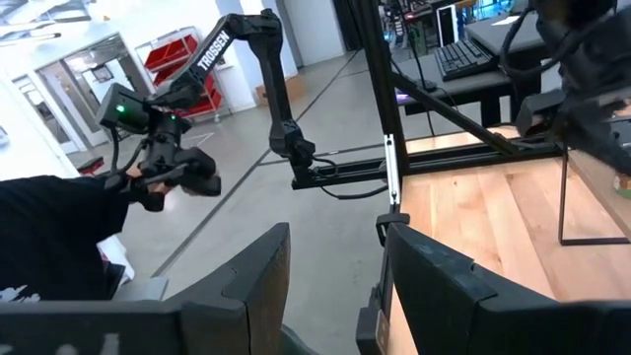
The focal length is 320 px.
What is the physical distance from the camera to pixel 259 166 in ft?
11.266

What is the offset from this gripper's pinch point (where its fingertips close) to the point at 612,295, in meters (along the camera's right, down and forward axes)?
(0.333, 0.114, 0.257)

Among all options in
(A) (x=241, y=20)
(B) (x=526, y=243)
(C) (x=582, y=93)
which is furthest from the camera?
(A) (x=241, y=20)

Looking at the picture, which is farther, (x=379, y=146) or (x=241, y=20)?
(x=379, y=146)

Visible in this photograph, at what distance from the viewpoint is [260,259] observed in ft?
0.252

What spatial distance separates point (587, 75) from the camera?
1.024 ft

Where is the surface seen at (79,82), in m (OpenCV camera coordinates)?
(-3.835, -1.603, 5.214)

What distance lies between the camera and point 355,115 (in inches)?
150.98

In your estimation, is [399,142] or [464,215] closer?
[464,215]

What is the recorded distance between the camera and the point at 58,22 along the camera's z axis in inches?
185.38

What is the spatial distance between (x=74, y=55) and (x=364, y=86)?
466.1 cm

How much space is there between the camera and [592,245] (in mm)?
429

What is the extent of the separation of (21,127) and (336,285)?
220.9cm

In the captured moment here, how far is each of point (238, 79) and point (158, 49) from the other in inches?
52.79

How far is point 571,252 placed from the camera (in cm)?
42.8

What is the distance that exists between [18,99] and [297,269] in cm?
210.7

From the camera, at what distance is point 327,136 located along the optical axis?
11.557ft

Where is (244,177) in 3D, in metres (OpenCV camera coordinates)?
(-0.697, -0.021, 3.238)

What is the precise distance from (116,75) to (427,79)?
583.3cm

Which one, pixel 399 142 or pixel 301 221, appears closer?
pixel 399 142

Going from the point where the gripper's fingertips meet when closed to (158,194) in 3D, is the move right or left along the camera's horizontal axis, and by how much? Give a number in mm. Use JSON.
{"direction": "left", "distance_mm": 274}

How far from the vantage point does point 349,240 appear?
1.941 metres

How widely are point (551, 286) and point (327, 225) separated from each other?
69.50 inches

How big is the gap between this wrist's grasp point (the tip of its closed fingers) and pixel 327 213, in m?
2.163

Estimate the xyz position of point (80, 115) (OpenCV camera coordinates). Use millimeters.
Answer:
(-3876, -1069, 5296)

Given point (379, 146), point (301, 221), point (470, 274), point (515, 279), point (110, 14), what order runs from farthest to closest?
point (110, 14)
point (379, 146)
point (301, 221)
point (515, 279)
point (470, 274)

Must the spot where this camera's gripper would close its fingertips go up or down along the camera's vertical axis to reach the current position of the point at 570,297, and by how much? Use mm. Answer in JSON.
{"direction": "down", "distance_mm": 121}
